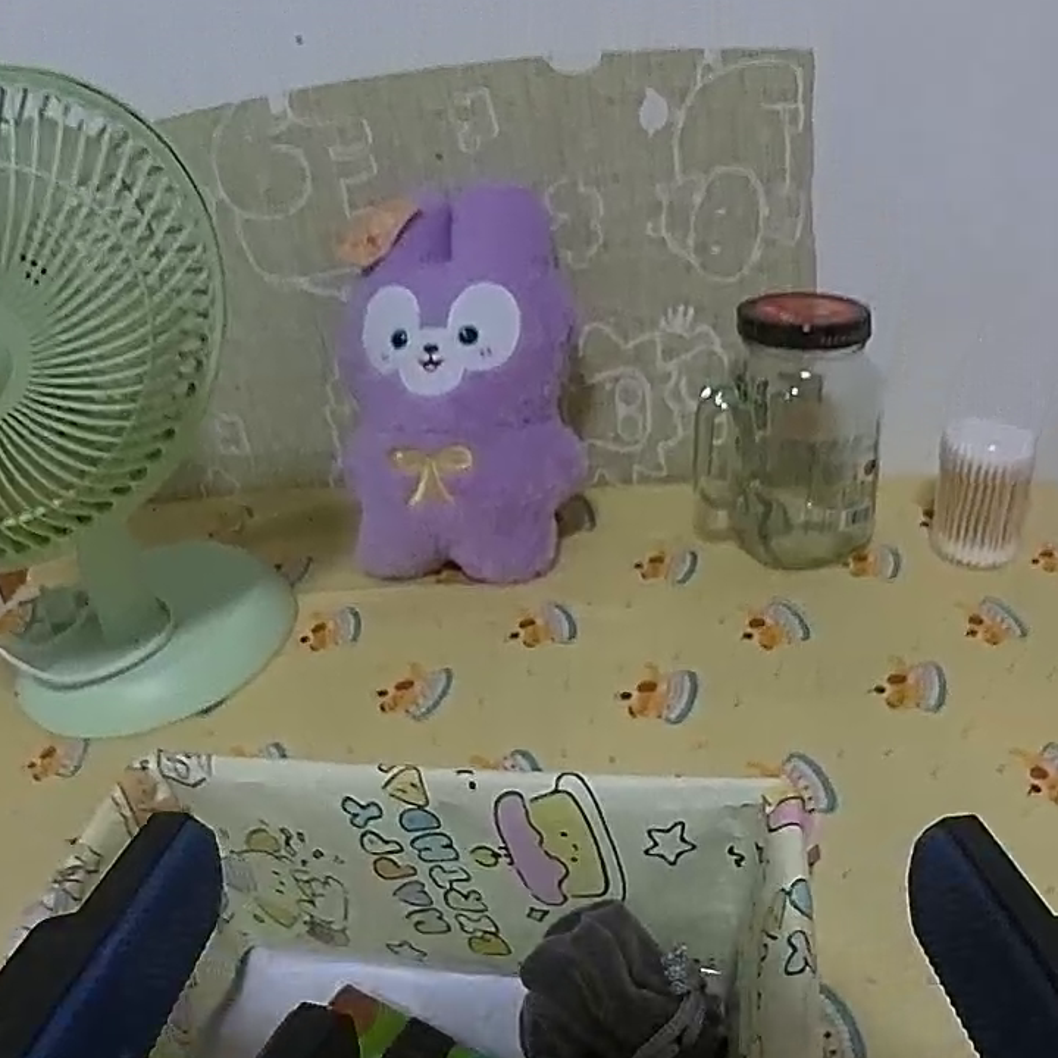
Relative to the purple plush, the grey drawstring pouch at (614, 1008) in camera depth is closer.
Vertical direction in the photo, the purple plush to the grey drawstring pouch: down.
